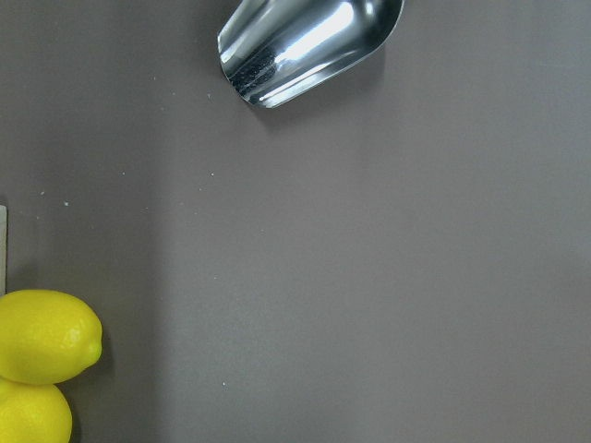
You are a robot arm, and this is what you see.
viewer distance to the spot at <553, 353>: 40 cm
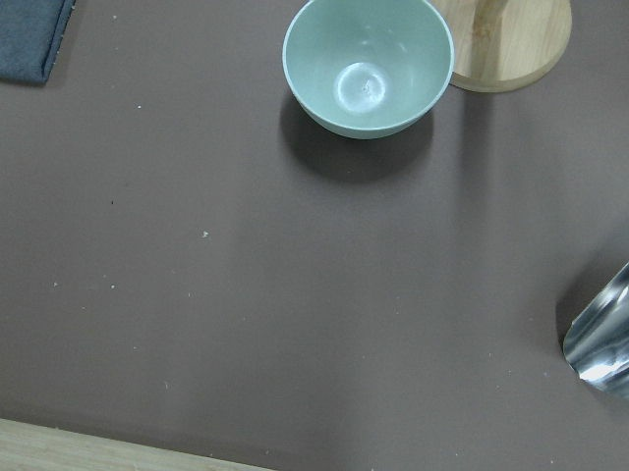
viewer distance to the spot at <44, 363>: 37 cm
